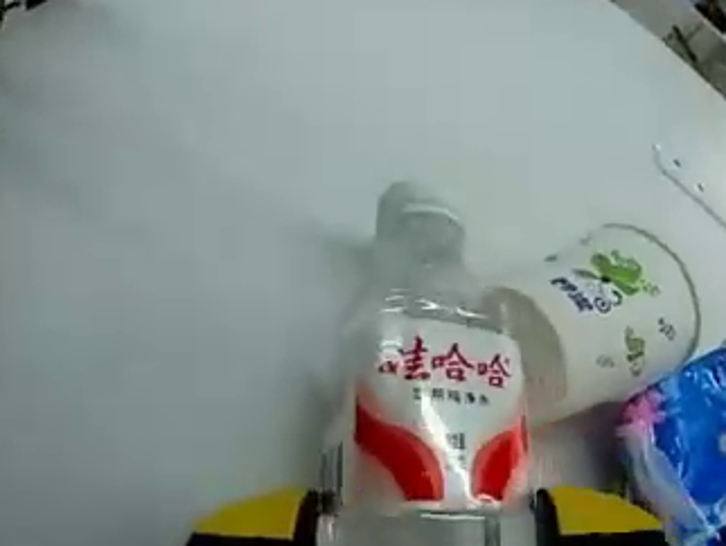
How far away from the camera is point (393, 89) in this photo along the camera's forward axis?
0.275 m

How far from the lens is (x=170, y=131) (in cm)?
20.4

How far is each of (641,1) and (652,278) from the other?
3200 millimetres

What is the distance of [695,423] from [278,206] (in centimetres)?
22.0

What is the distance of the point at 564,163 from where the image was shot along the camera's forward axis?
29.9 centimetres

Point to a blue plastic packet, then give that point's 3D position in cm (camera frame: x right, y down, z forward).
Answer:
(706,447), at (16.0, 8.3, 17.1)

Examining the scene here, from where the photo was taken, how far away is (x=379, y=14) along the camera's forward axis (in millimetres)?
325

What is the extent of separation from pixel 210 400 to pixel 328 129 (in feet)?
0.483

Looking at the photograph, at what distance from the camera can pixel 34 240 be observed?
0.512 ft

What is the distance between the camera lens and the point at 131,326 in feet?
0.507

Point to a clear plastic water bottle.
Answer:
(429,492)

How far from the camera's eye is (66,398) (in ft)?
0.438

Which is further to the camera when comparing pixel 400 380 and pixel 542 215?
pixel 542 215

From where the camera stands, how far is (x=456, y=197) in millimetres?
241

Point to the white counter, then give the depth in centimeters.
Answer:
(98,244), 16.5 centimeters

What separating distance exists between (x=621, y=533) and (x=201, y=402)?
129 millimetres

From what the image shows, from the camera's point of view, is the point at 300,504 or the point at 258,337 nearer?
the point at 300,504

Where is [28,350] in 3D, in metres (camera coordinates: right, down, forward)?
(-0.119, 0.026, 0.136)

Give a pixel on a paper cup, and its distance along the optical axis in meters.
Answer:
[603, 312], 0.150 meters

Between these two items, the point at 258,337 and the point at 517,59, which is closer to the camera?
the point at 258,337

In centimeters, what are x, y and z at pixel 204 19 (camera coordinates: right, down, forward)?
(-10.4, -15.7, 25.7)
